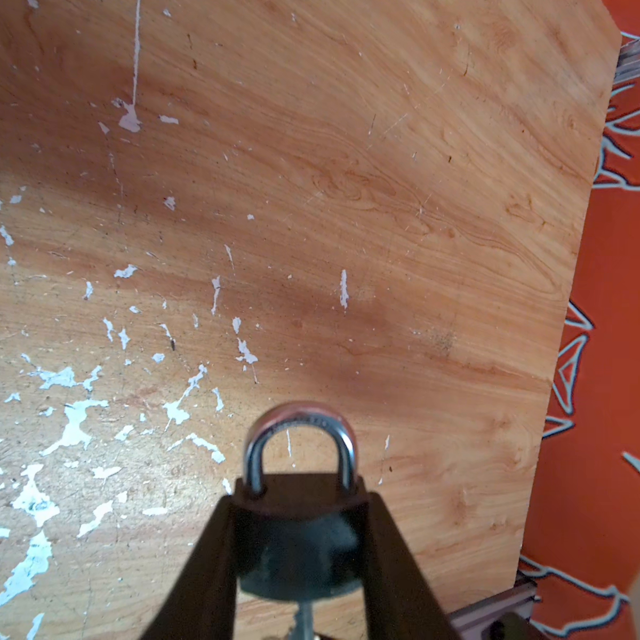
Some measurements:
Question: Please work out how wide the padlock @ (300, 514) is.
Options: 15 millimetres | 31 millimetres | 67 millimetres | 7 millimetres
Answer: 31 millimetres

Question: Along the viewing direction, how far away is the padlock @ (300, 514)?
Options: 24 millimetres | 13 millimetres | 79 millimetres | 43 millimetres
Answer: 79 millimetres

